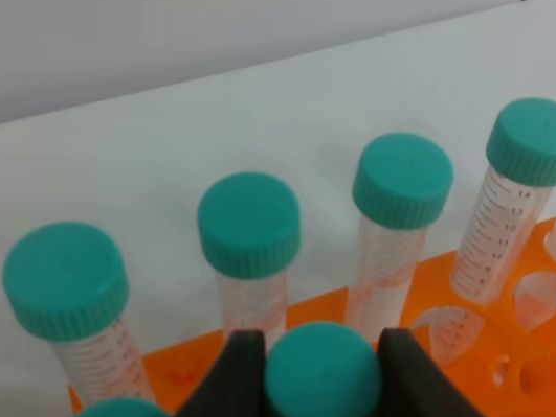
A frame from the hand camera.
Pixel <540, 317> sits 24 cm from the camera.
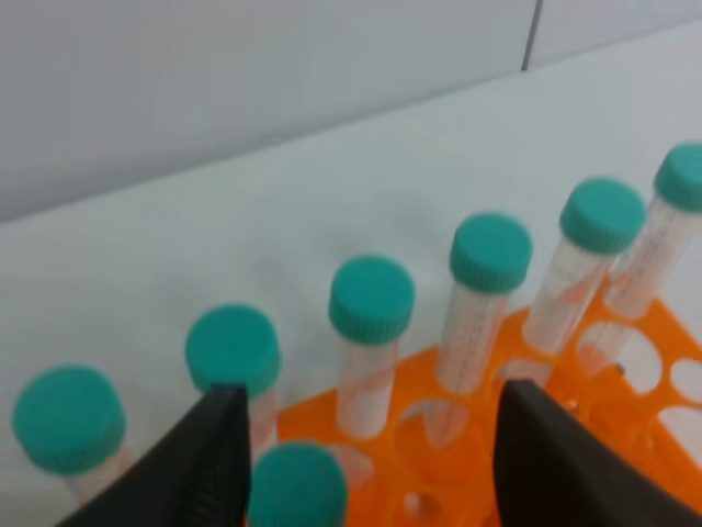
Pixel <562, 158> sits 43 cm from the camera.
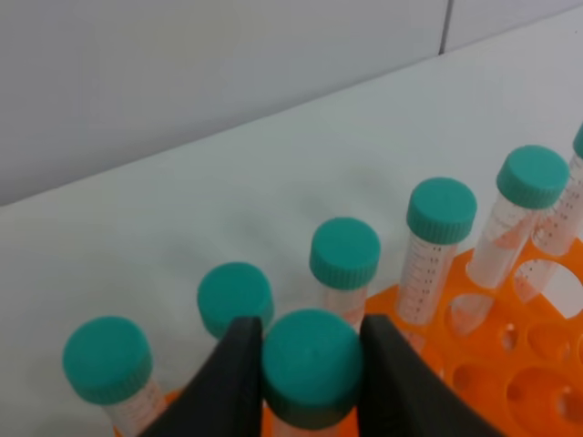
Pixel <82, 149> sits 41 cm from the camera.
